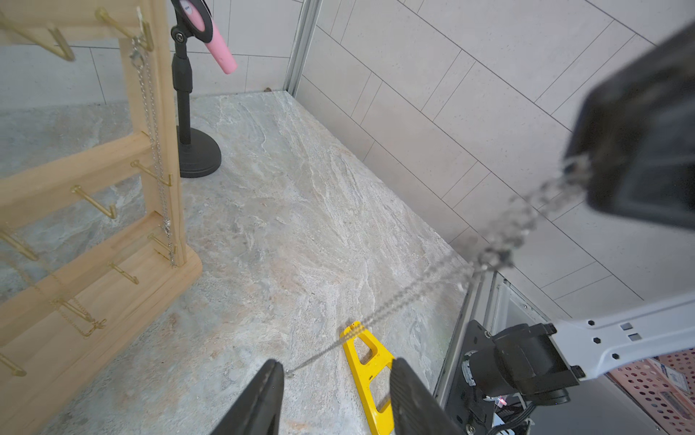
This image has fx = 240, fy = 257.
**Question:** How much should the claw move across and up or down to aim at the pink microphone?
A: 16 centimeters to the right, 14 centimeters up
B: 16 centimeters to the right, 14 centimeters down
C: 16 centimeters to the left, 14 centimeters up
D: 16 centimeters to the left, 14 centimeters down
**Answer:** C: 16 centimeters to the left, 14 centimeters up

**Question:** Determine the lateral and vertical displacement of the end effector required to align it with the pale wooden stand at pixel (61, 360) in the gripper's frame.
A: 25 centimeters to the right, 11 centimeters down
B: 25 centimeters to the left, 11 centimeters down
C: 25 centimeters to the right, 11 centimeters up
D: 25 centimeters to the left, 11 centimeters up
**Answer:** B: 25 centimeters to the left, 11 centimeters down

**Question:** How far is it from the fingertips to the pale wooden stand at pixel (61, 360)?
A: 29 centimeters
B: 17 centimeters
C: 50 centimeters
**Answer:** A: 29 centimeters

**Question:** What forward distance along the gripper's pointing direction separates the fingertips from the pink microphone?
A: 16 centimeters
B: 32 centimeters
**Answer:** B: 32 centimeters

